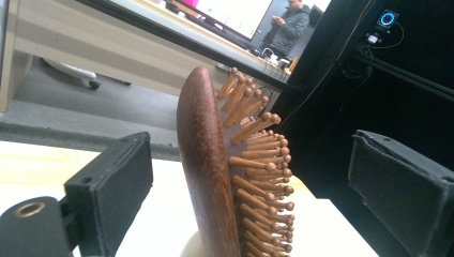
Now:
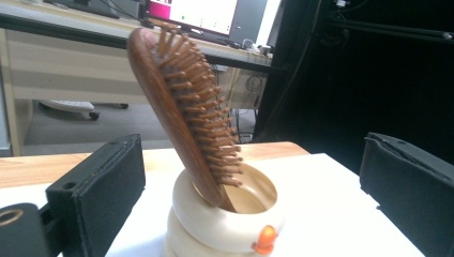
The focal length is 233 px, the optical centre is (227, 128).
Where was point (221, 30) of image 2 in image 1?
[244, 33]
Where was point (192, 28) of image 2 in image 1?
[216, 23]
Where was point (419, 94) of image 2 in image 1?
[427, 152]
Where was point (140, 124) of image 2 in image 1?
[139, 106]
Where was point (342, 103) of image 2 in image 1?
[346, 138]
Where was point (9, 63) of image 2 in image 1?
[17, 11]
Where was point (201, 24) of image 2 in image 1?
[226, 21]
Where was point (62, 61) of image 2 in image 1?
[75, 24]
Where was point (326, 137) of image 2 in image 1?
[321, 167]
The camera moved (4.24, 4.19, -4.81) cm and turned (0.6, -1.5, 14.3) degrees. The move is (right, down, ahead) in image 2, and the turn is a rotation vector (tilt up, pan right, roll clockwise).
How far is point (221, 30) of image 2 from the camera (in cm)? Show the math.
In image 1: (244, 33)
Lens distortion: small
With the camera's turn undone = (244, 33) rotated by (-0.6, 1.5, -14.3) degrees = (226, 34)
Parallax in x = 226 − 221 = 5 px, too small to triangulate
Estimated depth ≈ 171.4 cm
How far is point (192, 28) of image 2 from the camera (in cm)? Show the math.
In image 1: (216, 23)
Lens distortion: small
With the camera's turn undone = (216, 23) rotated by (-0.6, 1.5, -14.3) degrees = (197, 31)
Parallax in x = 197 − 192 = 5 px, too small to triangulate
Estimated depth ≈ 162.5 cm
